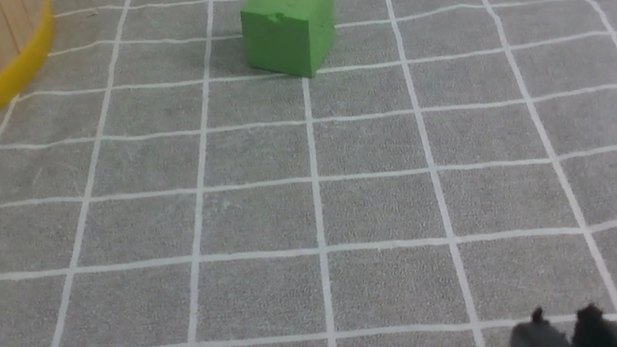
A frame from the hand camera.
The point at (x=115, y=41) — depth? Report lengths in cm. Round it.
42 centimetres.

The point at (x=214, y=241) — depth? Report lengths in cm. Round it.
30 centimetres.

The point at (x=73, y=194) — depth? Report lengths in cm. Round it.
33 centimetres.

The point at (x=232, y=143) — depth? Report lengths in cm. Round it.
35 centimetres.

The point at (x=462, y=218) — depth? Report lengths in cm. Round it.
30 centimetres.

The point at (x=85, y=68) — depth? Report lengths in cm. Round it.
40 centimetres.

